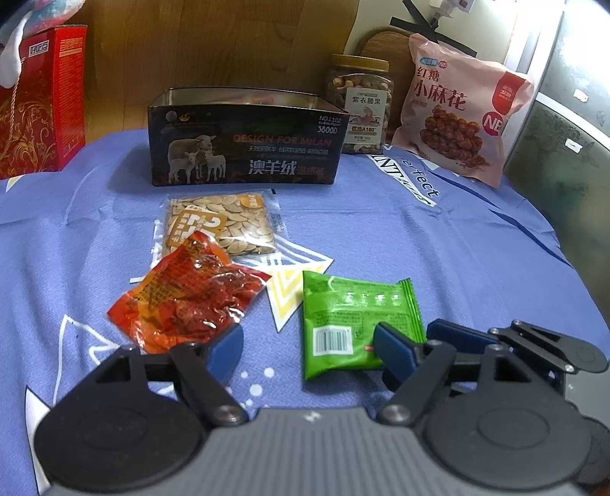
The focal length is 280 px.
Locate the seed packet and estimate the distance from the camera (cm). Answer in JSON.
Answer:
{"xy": [225, 225], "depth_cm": 21.2}

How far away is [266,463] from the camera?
1.78 inches

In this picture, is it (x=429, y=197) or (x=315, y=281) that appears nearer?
(x=315, y=281)

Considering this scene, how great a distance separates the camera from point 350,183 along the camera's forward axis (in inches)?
12.87

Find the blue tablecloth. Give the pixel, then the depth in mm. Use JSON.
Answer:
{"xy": [381, 237], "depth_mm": 253}

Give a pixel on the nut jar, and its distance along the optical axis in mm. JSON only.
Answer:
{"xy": [360, 103], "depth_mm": 361}

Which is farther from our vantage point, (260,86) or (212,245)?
(260,86)

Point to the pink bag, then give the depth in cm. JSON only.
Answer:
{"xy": [461, 111], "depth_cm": 37.5}

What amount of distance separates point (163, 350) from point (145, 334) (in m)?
0.02

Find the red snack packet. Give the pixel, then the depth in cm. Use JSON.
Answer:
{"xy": [183, 301], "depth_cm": 15.5}

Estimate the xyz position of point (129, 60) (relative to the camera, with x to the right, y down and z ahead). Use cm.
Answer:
(-27.5, -30.4, 27.7)

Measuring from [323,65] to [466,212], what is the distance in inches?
12.79

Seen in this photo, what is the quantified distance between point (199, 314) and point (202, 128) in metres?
0.17

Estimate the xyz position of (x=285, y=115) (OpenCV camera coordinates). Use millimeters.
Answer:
(-25, -140, 246)

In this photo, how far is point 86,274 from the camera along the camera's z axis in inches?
6.12

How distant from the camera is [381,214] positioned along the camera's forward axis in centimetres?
27.9

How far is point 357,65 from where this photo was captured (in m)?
0.33

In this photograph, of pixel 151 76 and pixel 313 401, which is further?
pixel 151 76

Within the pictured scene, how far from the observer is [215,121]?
0.23 m

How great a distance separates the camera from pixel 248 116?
0.24 metres

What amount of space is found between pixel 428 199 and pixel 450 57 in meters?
0.28

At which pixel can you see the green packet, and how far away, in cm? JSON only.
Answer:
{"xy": [343, 317], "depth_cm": 16.3}

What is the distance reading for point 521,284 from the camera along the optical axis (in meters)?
0.26
